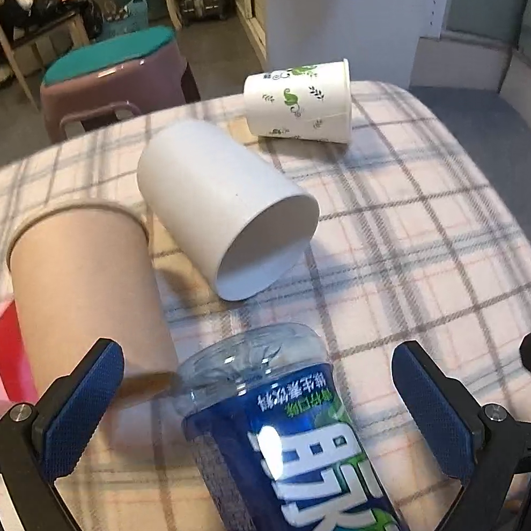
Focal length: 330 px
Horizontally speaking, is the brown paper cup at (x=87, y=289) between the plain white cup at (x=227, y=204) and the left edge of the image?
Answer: yes
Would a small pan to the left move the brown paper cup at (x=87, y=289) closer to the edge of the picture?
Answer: no
